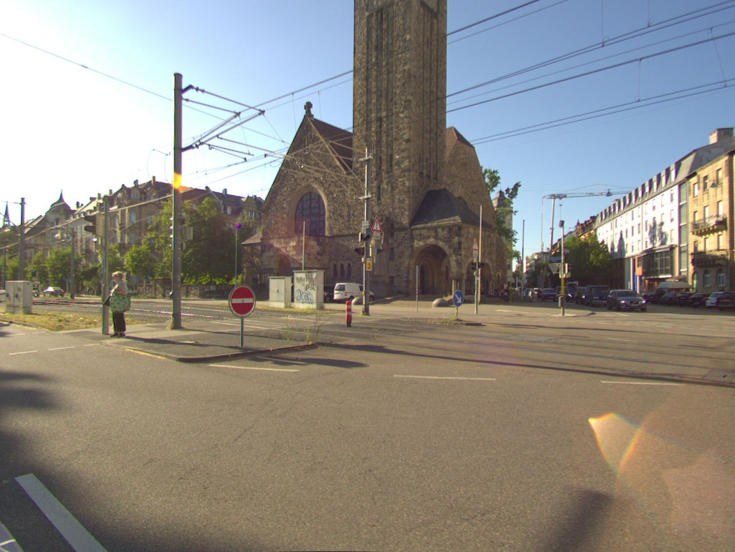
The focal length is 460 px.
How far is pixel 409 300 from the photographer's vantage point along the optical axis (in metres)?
41.9

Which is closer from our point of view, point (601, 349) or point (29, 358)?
point (29, 358)

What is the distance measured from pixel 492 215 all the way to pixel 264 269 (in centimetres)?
3108

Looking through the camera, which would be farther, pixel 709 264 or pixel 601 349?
pixel 709 264

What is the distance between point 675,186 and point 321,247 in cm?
5066

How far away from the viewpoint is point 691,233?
5770 cm

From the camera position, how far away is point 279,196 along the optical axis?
55.2 metres

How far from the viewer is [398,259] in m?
44.0

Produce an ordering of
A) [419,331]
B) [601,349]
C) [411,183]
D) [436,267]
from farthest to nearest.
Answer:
[436,267], [411,183], [419,331], [601,349]

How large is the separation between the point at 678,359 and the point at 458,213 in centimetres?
3428

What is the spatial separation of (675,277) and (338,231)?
47.2 meters

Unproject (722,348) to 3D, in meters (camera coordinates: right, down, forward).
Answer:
(7.89, 1.56, 10.89)

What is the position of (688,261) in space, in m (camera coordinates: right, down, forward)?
(40.84, -1.87, 62.03)

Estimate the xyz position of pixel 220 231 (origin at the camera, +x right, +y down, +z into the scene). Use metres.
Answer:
(-18.21, -5.37, 55.27)

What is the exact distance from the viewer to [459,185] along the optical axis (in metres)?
55.2

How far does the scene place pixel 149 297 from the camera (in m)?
62.4

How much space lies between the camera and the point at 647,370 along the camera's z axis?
25.2 ft

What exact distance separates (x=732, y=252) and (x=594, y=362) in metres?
54.5

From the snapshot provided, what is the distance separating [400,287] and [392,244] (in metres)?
4.11

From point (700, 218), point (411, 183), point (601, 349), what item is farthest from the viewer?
point (700, 218)

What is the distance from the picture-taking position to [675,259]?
66.4 m

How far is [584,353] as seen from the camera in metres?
9.55

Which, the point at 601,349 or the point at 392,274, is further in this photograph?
the point at 392,274
